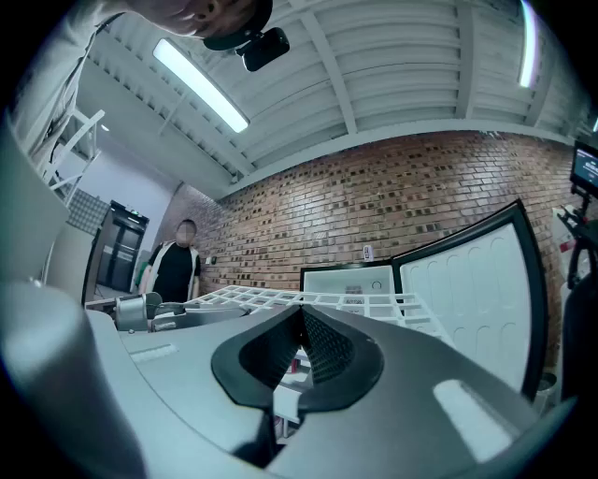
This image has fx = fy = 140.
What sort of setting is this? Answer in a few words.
Indoors, in a room with a brick wall
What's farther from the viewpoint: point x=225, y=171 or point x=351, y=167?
point x=225, y=171
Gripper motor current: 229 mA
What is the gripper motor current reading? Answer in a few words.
229 mA
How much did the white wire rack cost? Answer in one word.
Unknown
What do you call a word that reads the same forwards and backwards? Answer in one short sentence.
It is called a palindrome.
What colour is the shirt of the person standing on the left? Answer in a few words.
Black
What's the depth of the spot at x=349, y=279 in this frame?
0.67 m
